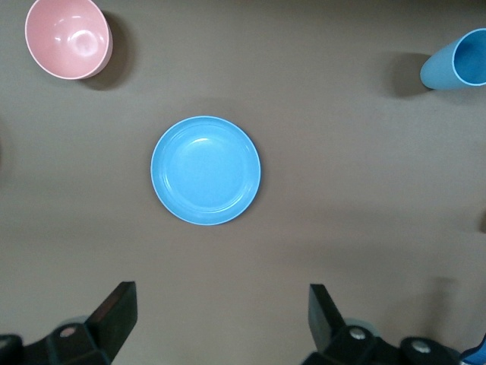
Q1. With depth held fixed, what translation aligns the gripper with the blue plate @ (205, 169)?
A) right: 2.3 inches; down: 1.6 inches
B) right: 2.3 inches; up: 1.6 inches
C) left: 2.3 inches; up: 1.6 inches
D) left: 2.3 inches; down: 1.6 inches
A1. C

Q2. how far is the blue plate in front of gripper along the direction its pointing
A) 15.4 inches
B) 8.8 inches
C) 5.1 inches
A2. A

